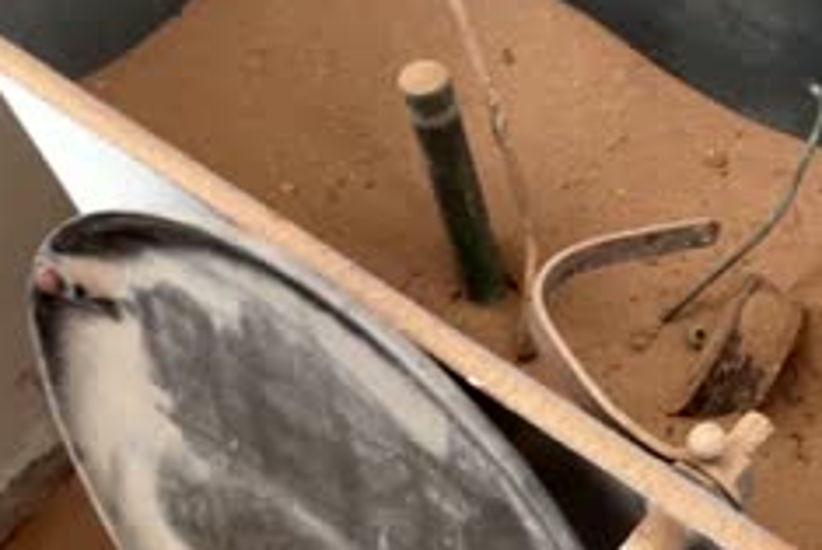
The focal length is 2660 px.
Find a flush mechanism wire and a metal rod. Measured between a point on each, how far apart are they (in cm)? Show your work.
Flush mechanism wire: at (771, 218), depth ≈ 103.5 cm
Metal rod: at (452, 176), depth ≈ 96.6 cm
Difference in the image plane ≈ 11.7 cm
Depth difference = 103.5 - 96.6 = 6.9 cm
Straight-line distance = √(difference in the image plane² + depth difference²) = √(11.7² + 6.9²) = 13.6 cm
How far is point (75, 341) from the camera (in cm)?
104.6
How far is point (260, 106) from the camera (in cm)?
108.4
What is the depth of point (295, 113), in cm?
108.4
